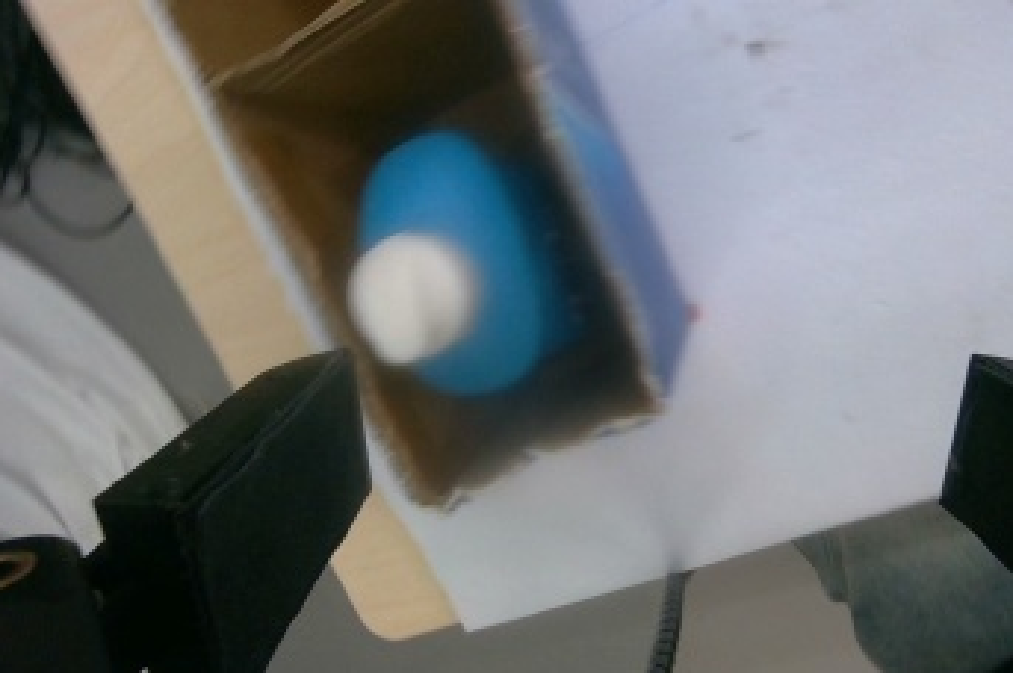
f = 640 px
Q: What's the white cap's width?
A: about 3.3 centimeters
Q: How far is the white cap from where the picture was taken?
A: about 16.2 centimeters
